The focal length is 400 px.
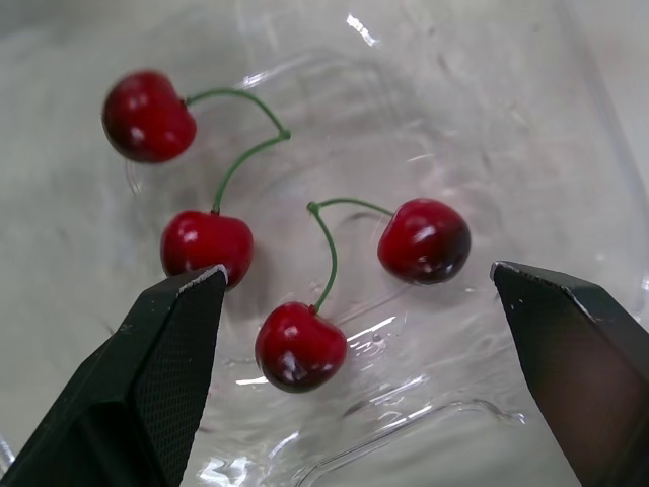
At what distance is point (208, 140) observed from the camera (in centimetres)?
16.3

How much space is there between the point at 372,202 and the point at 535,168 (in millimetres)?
67

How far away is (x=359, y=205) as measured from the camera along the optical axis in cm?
15.8

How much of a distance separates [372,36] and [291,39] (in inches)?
1.32

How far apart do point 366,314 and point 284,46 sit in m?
0.114

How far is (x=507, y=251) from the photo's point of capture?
0.508ft

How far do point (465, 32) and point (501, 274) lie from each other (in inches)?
4.56

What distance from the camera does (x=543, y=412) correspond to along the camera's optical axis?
8.0cm

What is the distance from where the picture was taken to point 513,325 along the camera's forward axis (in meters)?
0.093

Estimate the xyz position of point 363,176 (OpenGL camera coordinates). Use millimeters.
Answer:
(16, 29, -159)

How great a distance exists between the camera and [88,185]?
0.167m

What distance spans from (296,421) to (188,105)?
0.134m

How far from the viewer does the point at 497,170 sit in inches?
6.18

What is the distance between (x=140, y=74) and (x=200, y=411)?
0.398 feet

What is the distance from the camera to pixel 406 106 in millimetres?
161

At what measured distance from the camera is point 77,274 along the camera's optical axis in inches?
6.45

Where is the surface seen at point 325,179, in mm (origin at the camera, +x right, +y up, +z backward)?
(1, 28, -160)

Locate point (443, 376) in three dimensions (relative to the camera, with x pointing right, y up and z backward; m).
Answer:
(0.047, -0.050, -0.152)
